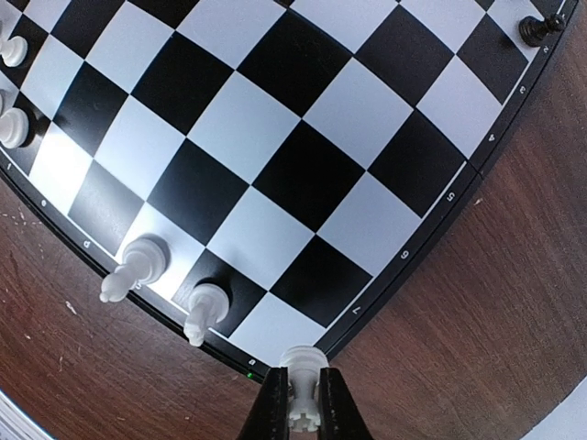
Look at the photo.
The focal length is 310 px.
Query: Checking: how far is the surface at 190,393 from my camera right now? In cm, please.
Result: Looks like 15.9 centimetres.
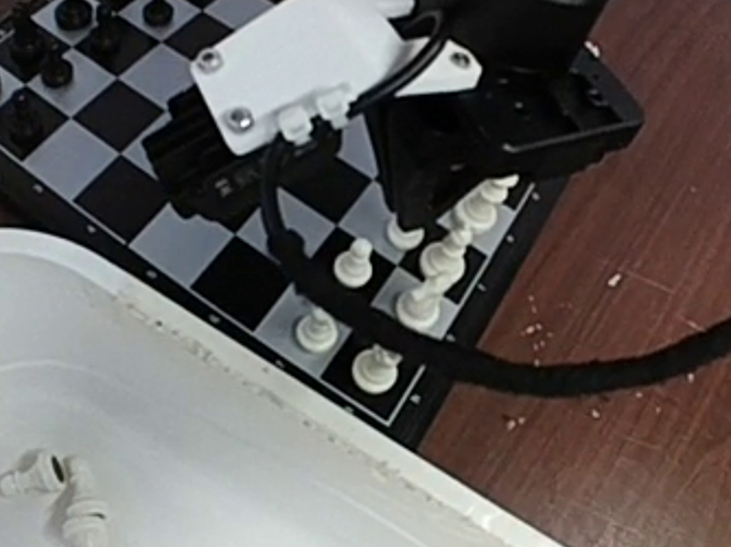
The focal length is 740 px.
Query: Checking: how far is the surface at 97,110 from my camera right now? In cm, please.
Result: Looks like 31.8 centimetres.
